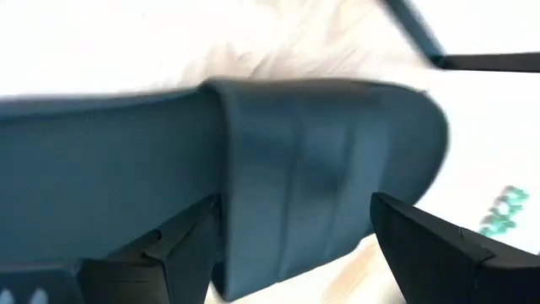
| the spot at 217,55 camera depth | 0.14 m |
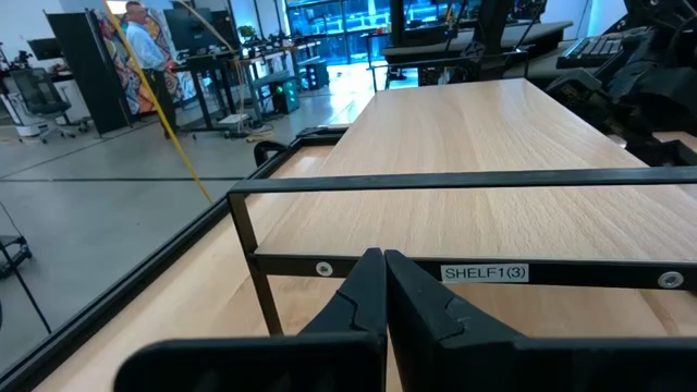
| the spot at 403,27 camera depth | 1.22 m |
